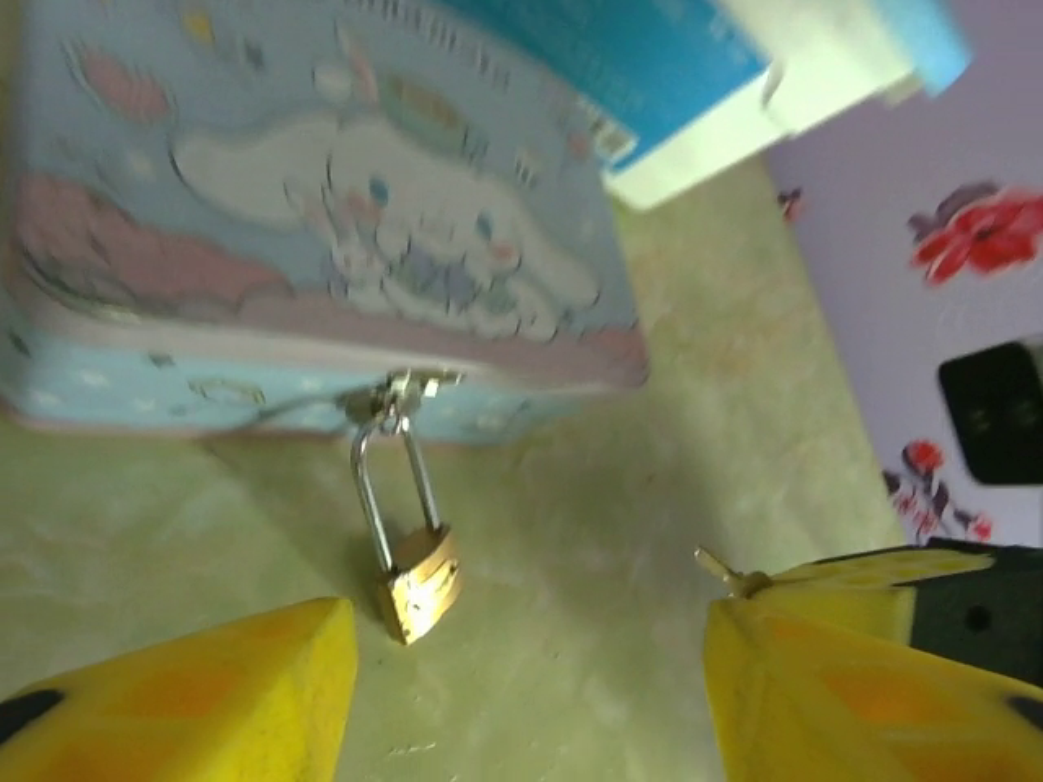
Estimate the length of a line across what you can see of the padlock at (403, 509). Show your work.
Real span ≈ 2.2 cm
Edges: (365, 517), (435, 504)
Span in the image = sqrt((435 - 365)^2 + (517 - 504)^2) = 71 px
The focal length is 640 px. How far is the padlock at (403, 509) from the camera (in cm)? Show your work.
Depth = focal length * real span / span in the image = 640 * 2.2 / 71 = 19.8 cm
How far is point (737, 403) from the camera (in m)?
0.419
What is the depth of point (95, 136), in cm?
11.7
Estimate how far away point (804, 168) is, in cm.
67.8
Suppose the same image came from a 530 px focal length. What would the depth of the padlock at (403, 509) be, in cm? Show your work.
Depth = focal length * real span / span in the image = 530 * 2.2 / 71 = 16.4 cm
